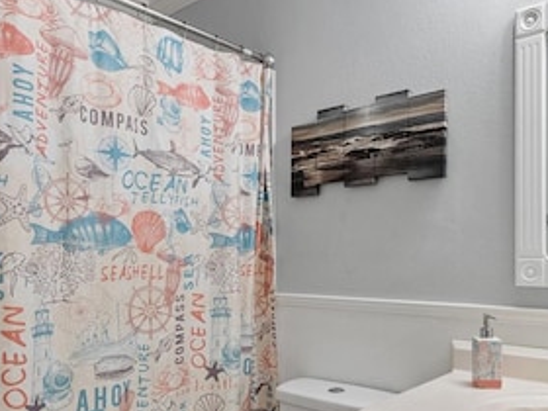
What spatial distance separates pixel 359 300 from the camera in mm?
1590

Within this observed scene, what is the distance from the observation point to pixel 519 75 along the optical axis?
1288 millimetres

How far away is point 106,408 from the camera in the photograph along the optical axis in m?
1.41

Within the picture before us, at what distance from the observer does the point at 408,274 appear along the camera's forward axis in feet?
4.90

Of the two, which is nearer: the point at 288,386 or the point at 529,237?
the point at 529,237

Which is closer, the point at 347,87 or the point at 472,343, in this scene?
the point at 472,343

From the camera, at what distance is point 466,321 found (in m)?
1.32

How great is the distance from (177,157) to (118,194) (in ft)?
0.82

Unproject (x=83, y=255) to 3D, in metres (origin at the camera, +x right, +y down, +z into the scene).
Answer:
(-0.54, 0.15, 1.41)

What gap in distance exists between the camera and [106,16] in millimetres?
1527

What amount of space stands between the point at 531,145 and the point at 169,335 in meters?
1.22

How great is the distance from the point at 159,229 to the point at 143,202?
0.33 ft

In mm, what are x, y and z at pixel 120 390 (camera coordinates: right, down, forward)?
(-459, 566, 1438)

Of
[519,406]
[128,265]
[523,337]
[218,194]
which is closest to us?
[519,406]

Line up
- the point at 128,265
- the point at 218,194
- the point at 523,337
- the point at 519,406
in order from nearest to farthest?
1. the point at 519,406
2. the point at 523,337
3. the point at 128,265
4. the point at 218,194

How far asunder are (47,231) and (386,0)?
1.25 m

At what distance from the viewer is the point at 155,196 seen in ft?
5.22

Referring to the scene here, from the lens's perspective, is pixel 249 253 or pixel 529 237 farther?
pixel 249 253

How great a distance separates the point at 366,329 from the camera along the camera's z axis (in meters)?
1.56

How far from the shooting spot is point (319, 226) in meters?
1.76

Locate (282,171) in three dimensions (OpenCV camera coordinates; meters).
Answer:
(0.04, -0.12, 1.92)

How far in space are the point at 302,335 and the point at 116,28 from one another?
46.2 inches

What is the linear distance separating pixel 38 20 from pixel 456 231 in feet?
4.21
